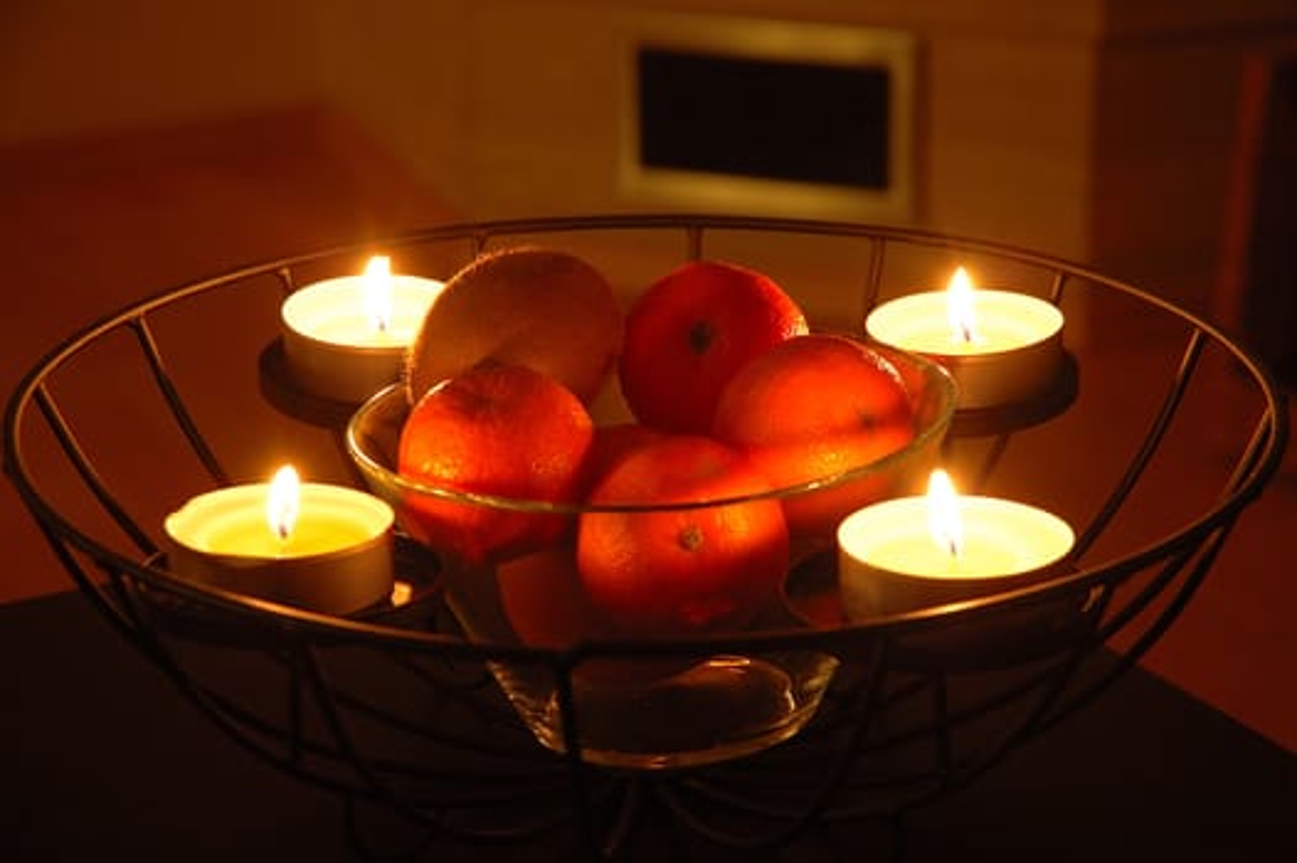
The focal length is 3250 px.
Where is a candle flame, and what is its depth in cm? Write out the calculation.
Position in the image: (945, 514)
Opposite edges: (938, 469), (953, 556)
Apparent size = √((953 - 938)² + (556 - 469)²) = 88 px
Real size ≈ 2.2 cm
Depth = focal length × real size / apparent size = 3250 × 2.2 / 88 = 81.3 cm
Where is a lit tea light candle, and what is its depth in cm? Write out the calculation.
Position in the image: (943, 551)
Opposite edges: (839, 565), (1071, 531)
Apparent size = √((1071 - 839)² + (565 - 531)²) = 234 px
Real size ≈ 5.9 cm
Depth = focal length × real size / apparent size = 3250 × 5.9 / 234 = 81.9 cm
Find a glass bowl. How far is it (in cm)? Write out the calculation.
Position in the image: (637, 666)
Opposite edges: (459, 622), (923, 484)
Apparent size = √((923 - 459)² + (622 - 484)²) = 484 px
Real size ≈ 12.3 cm
Depth = focal length × real size / apparent size = 3250 × 12.3 / 484 = 82.6 cm
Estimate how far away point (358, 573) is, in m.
0.78
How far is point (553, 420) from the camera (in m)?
0.80
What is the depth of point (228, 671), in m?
0.93
